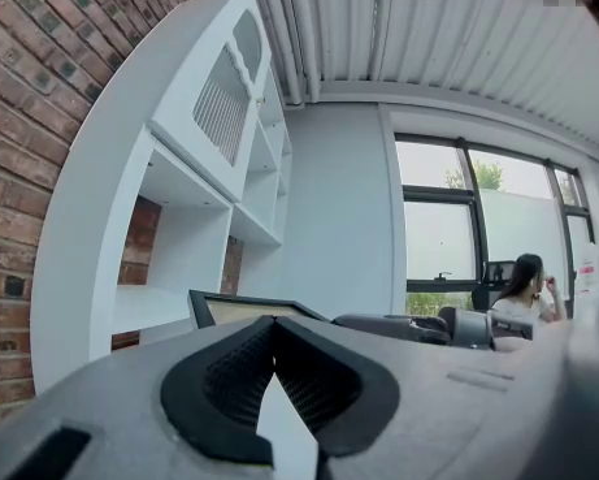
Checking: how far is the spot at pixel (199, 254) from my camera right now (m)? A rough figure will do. approx. 0.4 m
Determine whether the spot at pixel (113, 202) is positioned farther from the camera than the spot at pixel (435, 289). no
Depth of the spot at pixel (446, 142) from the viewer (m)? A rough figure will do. approx. 1.8 m
